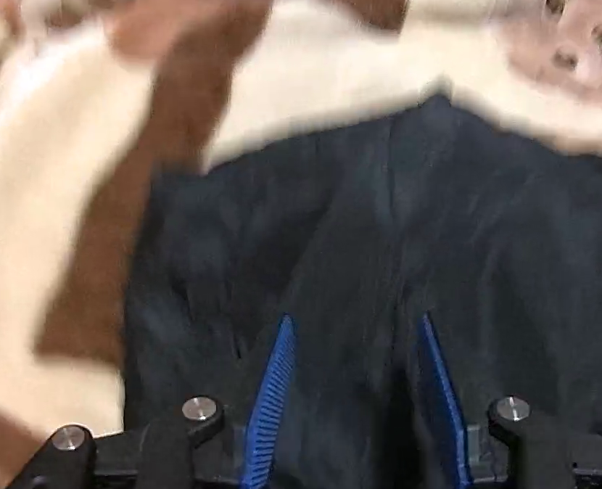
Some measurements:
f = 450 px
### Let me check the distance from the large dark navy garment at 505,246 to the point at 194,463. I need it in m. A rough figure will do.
0.13 m

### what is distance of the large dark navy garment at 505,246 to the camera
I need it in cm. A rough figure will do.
16 cm

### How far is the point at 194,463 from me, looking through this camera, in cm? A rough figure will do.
7 cm

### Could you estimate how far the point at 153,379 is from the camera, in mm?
155 mm

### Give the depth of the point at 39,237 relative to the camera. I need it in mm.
222 mm

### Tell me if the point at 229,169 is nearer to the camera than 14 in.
yes

